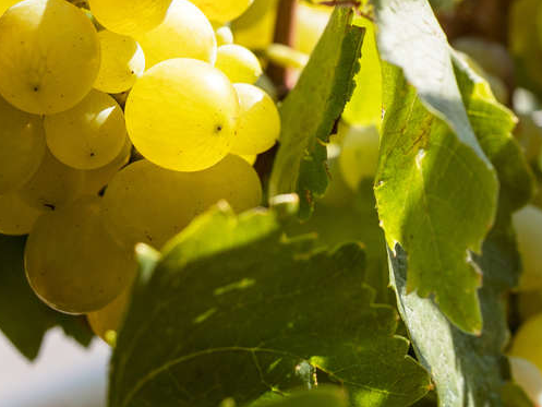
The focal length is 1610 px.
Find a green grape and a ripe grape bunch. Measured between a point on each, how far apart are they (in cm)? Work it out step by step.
Green grape: pixel (175, 198), depth ≈ 28.8 cm
Ripe grape bunch: pixel (82, 76), depth ≈ 28.0 cm
Gap across the image ≈ 2.6 cm
Depth gap = 28.8 - 28.0 = 0.8 cm
Distance = sqrt(gap across the image^2 + depth gap^2) = sqrt(2.6^2 + 0.8^2) = 2.7 cm
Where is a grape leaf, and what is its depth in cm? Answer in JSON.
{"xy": [418, 133], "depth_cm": 28.6}
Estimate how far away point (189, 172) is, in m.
0.290
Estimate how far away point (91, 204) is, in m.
0.296
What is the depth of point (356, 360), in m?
0.279
